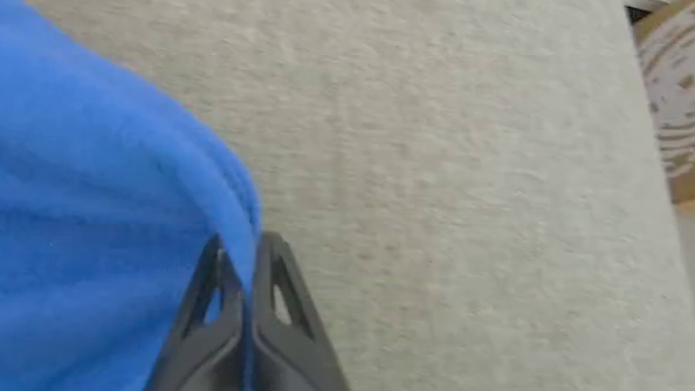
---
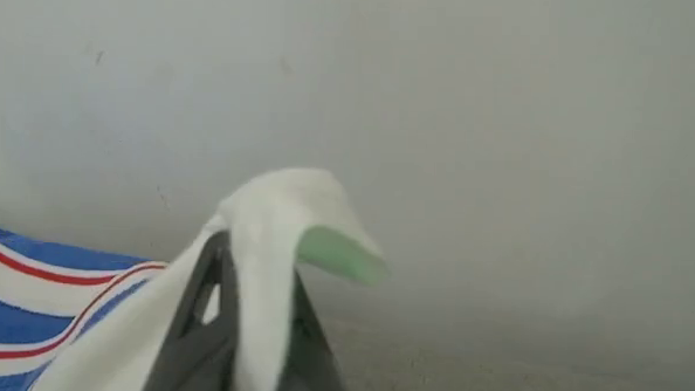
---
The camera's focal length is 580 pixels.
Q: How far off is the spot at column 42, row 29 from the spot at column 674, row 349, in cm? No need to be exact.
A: 50 centimeters
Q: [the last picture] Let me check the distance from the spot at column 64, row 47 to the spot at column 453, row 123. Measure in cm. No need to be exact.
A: 28 centimeters
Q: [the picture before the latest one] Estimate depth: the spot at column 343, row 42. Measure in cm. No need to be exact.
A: 20 centimeters
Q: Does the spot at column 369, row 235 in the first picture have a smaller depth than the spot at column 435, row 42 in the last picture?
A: Yes
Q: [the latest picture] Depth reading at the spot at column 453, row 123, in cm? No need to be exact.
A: 37 centimeters
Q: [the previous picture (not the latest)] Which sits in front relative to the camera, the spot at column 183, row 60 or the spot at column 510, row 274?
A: The spot at column 183, row 60
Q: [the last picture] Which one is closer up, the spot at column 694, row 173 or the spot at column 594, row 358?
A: The spot at column 694, row 173
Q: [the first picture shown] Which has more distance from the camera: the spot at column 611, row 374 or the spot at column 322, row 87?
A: The spot at column 611, row 374
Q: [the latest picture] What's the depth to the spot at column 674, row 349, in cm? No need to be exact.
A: 42 centimeters
